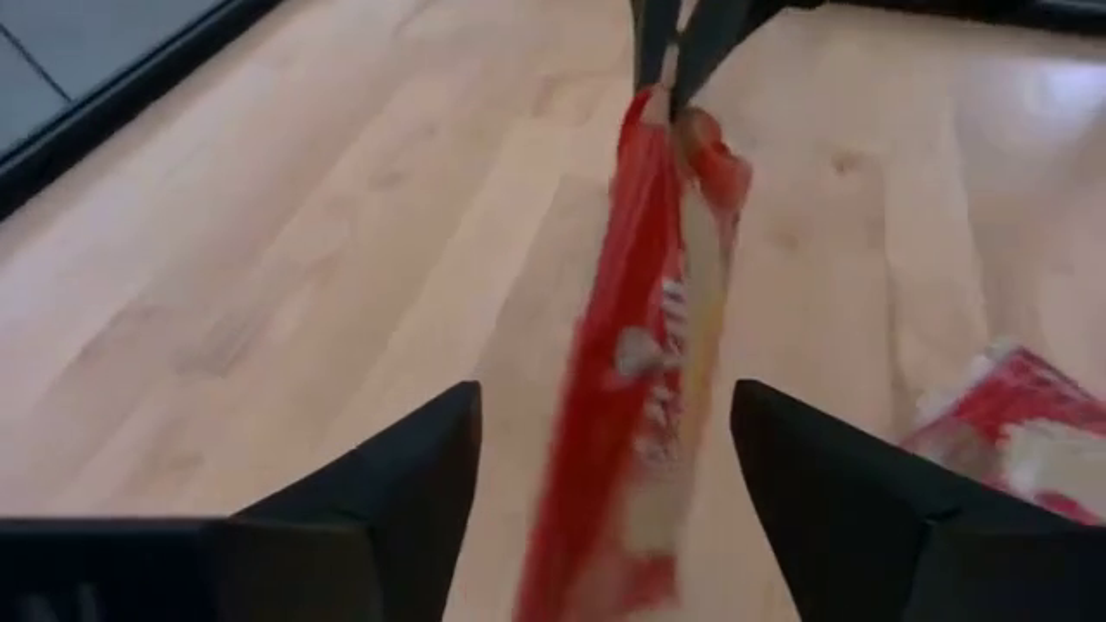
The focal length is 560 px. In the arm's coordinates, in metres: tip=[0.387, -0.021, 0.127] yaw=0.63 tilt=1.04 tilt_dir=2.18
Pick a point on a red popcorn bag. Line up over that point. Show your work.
Red popcorn bag: pixel (1015, 432)
Spot straight below the gripper: (597, 475)
Offset right in the image ≈ 0.180 m
Offset up in the image ≈ 0.054 m
Image right, in the arm's axes = (cos(yaw), sin(yaw)) = (cos(0.63), sin(0.63)) = (0.808, 0.589)
Image up, in the arm's axes = (-sin(yaw), cos(yaw)) = (-0.589, 0.808)
Move = offset right × image right + offset up × image up = 0.180 × (0.808, 0.589) + 0.054 × (-0.589, 0.808) = (0.114, 0.150) m
Target = tip + move = (0.387, -0.021) + (0.114, 0.150) = (0.501, 0.129) m
Distance to move = √(0.114² + 0.150²) = 0.188 m
Already lined up (within 0.02 m)? 0.188 ≥ 0.02, so no
